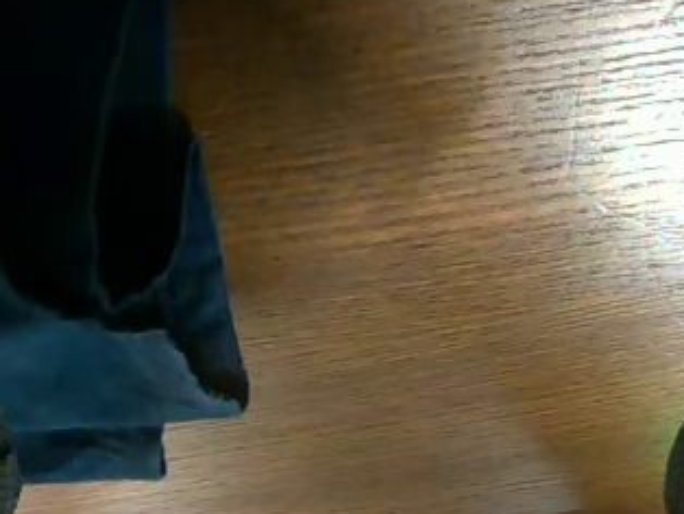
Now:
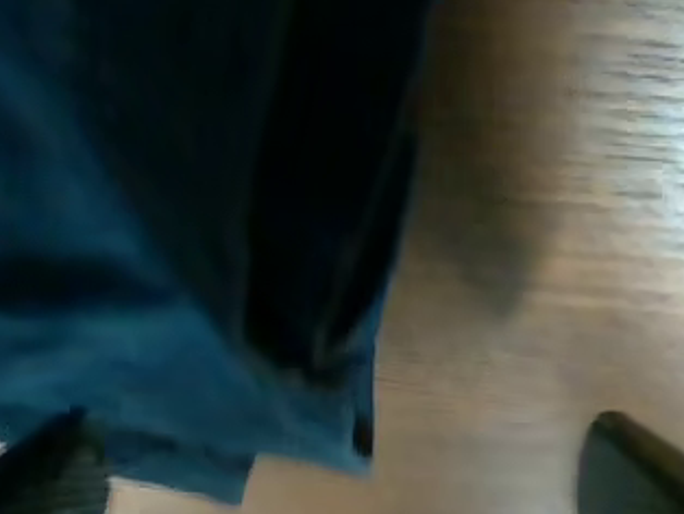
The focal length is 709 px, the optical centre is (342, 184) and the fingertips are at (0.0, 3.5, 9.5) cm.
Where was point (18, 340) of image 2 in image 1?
out of view
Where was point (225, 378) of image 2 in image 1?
[111, 365]
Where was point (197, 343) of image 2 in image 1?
[78, 342]
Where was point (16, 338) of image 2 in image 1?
out of view
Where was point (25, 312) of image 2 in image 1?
out of view
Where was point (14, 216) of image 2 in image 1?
out of view
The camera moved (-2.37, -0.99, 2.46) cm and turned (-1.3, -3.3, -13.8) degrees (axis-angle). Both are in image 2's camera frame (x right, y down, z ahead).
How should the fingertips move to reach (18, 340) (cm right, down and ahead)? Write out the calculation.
Match in image 1: out of view, so can't triangulate
Estimated depth ≈ 11.2 cm
Right of the camera = (x - centre x) * depth / focal length = (18 - 342) * 11.2 / 709 = -5.1 cm
Down from the camera = (y - centre y) * depth / focal length = (340 - 184) * 11.2 / 709 = 2.5 cm
From the fingertips = (right, down, depth) - fingertips = (-5.1, 2.5, 11.2) - (0.0, 3.5, 9.5) = (-5.1, -1.0, 1.7) cm
Would closing now pinch that exact spot? no
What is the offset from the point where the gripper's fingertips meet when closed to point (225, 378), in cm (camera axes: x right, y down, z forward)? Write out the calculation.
Match in image 1: (111, 365)
Lens distortion: small
With the camera's turn undone = (111, 365) rotated by (1.3, 3.3, 13.8) degrees = (122, 291)
Disparity in x = 122 - 225 = -103 px
Pixels from centre = 122 - 342 = -220 px
Depth = (focal length * move right - pixels from centre * move ahead) / disparity = (709 * (-2.37) - (-220) * 2.46) / (-103) = (-1680.33 - (-541.2)) / (-103) = -1139.13 / (-103) = 11.1 cm
Right of the camera = (x - centre x) * depth / focal length = (225 - 342) * 11.1 / 709 = -1.8 cm
Down from the camera = (y - centre y) * depth / focal length = (378 - 184) * 11.1 / 709 = 3.0 cm
From the fingertips = (right, down, depth) - fingertips = (-1.8, 3.0, 11.1) - (0.0, 3.5, 9.5) = (-1.8, -0.5, 1.6) cm
Would closing now pinch that exact spot? no
